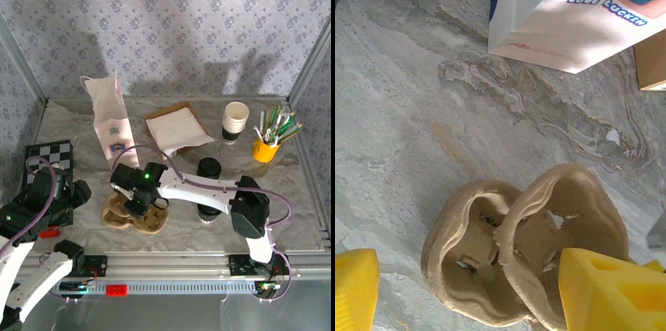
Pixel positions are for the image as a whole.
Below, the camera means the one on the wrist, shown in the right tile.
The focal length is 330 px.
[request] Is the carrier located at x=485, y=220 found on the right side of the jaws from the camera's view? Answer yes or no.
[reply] yes
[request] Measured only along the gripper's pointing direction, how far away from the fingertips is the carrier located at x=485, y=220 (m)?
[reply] 0.177
